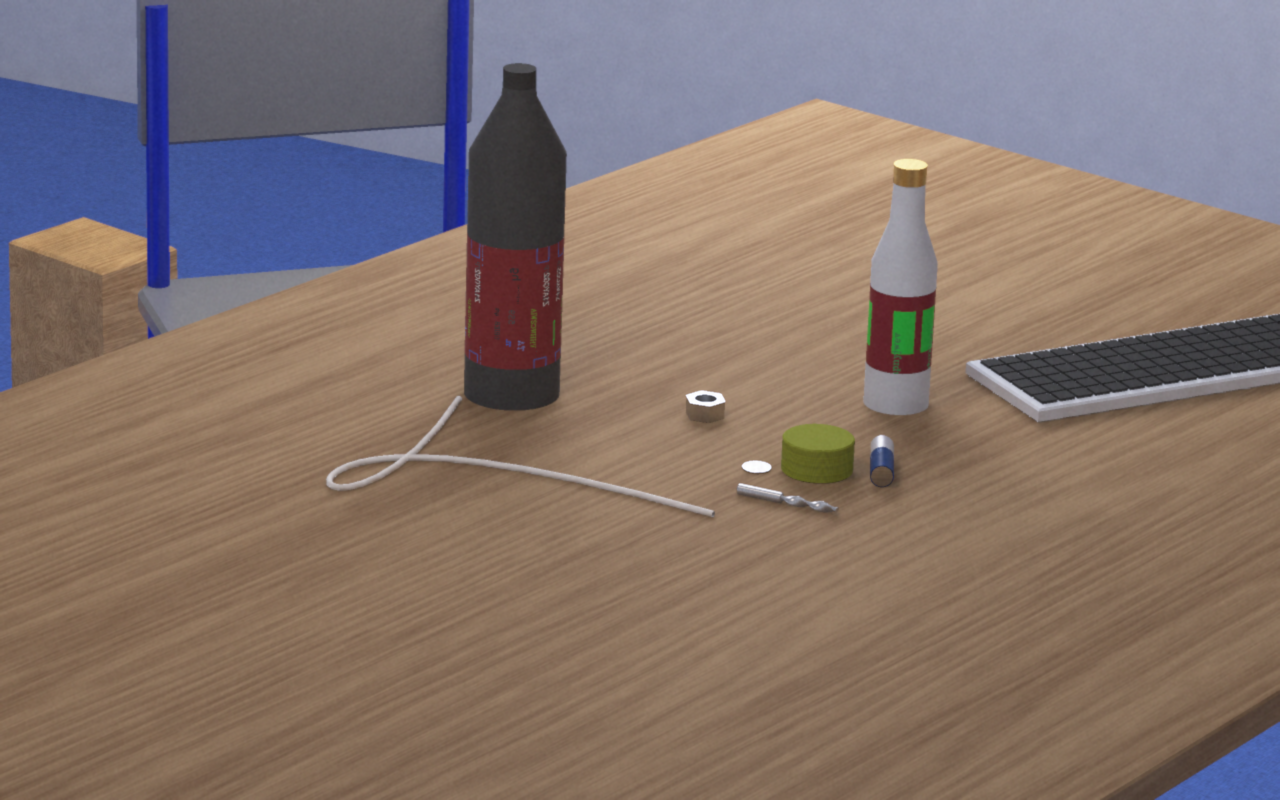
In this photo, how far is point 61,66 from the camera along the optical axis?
24.410 feet

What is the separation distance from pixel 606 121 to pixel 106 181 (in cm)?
83.5

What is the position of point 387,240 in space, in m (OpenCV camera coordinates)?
(-0.405, -0.256, 6.783)

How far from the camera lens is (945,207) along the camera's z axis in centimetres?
440.3

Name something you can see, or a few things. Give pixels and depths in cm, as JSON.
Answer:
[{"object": "battery", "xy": [882, 461], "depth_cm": 370.1}, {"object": "keyboard", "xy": [1136, 369], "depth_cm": 394.2}]

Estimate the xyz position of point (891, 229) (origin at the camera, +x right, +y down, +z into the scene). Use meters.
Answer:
(0.227, -0.154, 3.814)

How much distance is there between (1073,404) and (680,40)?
3073mm

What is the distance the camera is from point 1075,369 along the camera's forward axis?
3935mm

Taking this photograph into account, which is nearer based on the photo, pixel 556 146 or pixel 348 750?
pixel 348 750

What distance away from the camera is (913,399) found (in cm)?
385.8

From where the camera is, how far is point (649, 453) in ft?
12.317

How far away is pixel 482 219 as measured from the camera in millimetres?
3781

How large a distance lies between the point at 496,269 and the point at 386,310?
30.0 cm

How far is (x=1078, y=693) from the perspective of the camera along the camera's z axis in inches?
130.98

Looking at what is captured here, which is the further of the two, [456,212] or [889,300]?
[456,212]

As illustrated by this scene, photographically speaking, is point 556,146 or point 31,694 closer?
point 31,694

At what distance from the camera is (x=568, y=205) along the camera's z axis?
4368mm

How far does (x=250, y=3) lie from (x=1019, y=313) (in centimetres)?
138.9
